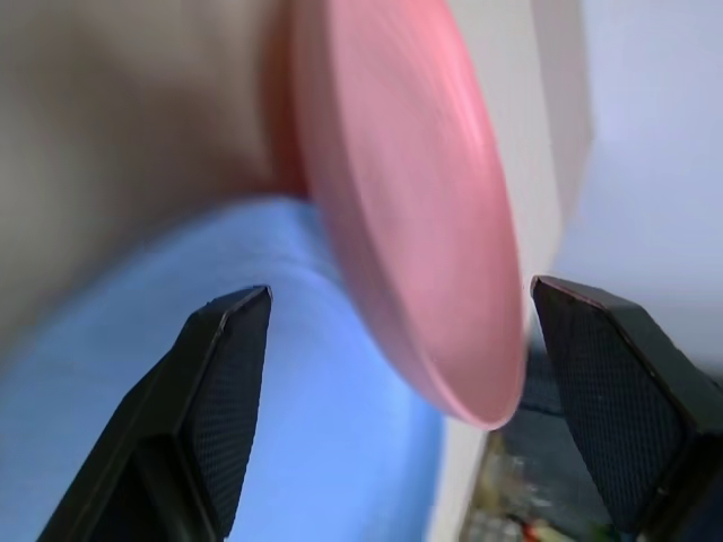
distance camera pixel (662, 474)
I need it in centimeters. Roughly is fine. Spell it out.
six centimetres
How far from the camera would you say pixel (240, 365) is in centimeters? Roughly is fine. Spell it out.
eight centimetres
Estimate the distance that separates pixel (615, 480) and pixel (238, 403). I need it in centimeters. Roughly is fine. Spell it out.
six centimetres
